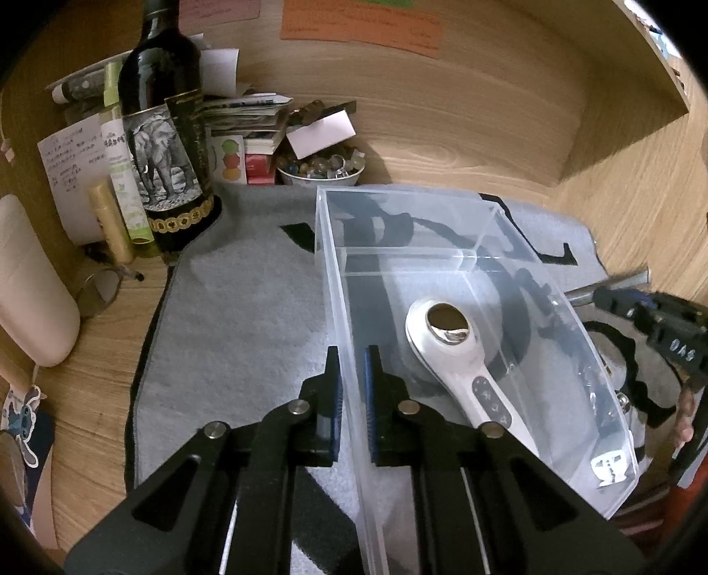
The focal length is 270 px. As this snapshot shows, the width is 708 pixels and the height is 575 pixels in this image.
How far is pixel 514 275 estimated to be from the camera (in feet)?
0.63

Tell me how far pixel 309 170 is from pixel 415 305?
197 millimetres

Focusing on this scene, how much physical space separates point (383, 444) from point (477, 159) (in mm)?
445

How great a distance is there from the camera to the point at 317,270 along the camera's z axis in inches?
9.05

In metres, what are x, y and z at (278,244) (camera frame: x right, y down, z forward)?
(-0.069, -0.038, 0.242)

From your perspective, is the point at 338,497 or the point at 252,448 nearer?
the point at 252,448

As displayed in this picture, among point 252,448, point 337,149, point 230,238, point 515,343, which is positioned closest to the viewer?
point 252,448

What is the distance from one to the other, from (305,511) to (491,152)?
1.640 feet

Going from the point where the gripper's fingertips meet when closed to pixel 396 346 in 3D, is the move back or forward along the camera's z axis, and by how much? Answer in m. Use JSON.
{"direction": "forward", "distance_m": 0.064}

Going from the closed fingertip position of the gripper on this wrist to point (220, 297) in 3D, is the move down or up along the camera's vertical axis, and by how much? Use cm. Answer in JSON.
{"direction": "up", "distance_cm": 2.5}

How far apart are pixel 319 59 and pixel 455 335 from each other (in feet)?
1.13

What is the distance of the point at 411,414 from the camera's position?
2.91 inches

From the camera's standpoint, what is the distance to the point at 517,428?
0.446ft

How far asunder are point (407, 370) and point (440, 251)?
12.0cm

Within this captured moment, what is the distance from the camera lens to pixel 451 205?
21.0 centimetres

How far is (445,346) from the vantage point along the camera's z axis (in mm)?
156

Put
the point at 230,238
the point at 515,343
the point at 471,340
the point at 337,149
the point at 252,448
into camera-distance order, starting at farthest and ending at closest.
the point at 337,149 → the point at 230,238 → the point at 515,343 → the point at 471,340 → the point at 252,448

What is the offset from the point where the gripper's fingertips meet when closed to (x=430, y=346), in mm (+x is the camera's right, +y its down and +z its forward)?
(47, 2, 29)

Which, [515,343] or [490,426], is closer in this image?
[490,426]

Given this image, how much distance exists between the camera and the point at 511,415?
0.459 ft

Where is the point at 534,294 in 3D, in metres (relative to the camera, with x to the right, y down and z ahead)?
(0.135, 0.006, 0.171)

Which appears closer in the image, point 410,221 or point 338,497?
point 338,497

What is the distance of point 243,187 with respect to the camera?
0.26 m

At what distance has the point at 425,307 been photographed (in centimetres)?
17.3

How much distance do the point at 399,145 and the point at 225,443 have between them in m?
0.40

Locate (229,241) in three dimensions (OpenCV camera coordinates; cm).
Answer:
(-11.5, -4.2, 23.2)

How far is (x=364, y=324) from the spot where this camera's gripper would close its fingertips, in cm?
7.4
